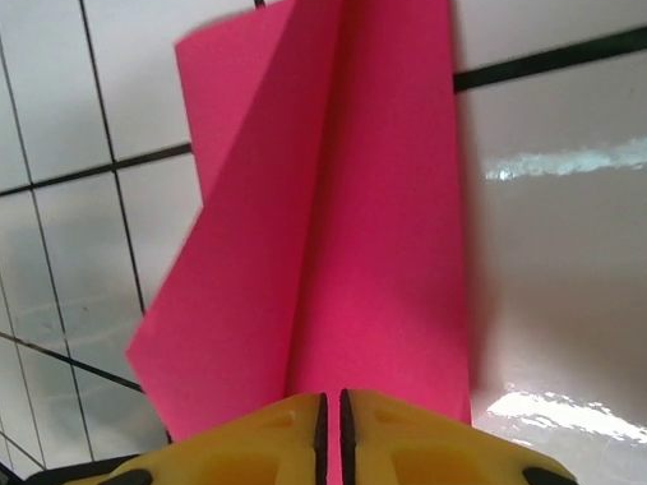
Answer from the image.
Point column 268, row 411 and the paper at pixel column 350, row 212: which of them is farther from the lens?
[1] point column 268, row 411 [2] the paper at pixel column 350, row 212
[2]

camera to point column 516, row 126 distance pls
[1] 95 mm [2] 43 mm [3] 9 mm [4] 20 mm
[1]

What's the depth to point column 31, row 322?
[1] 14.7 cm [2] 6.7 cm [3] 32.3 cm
[3]

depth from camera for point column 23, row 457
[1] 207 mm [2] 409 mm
[2]

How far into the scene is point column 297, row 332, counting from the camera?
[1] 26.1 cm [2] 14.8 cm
[2]

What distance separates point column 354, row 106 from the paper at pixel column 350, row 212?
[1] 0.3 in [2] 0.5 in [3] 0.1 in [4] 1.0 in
[4]

